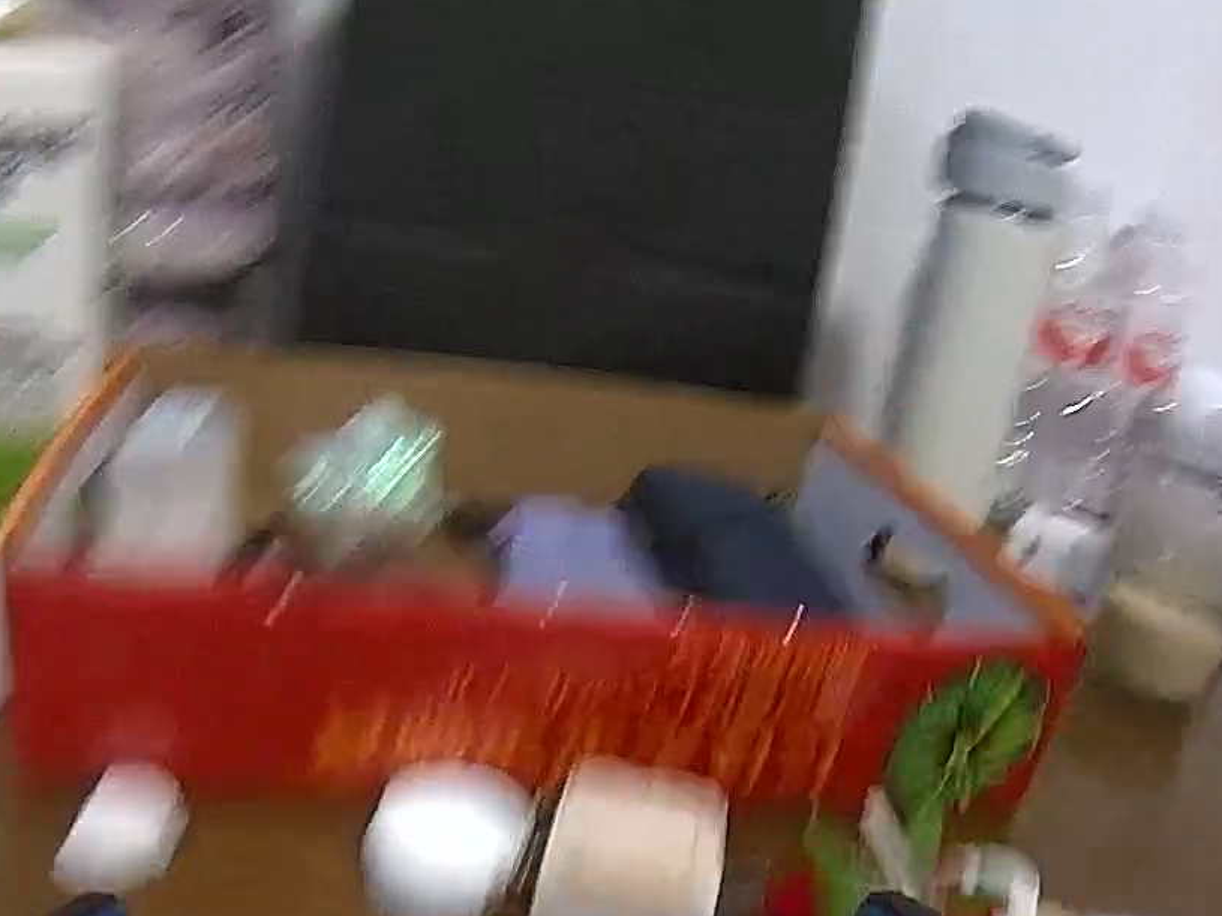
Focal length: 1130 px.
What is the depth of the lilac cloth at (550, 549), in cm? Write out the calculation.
Physical size ~ 6.6 cm
Edges: (494, 545), (647, 556)
Size in the image = sqrt((647 - 494)**2 + (556 - 545)**2) = 153 px
Distance = focal length * physical size / size in the image = 1130 * 6.6 / 153 = 48.7 cm
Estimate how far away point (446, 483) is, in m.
0.503
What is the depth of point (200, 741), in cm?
29.4
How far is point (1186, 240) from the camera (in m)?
0.631
